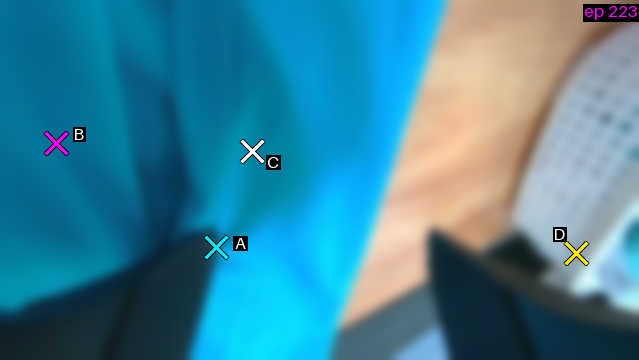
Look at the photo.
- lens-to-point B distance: 0.100 m
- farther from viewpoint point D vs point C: point D
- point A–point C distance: 0.044 m
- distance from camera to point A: 0.149 m
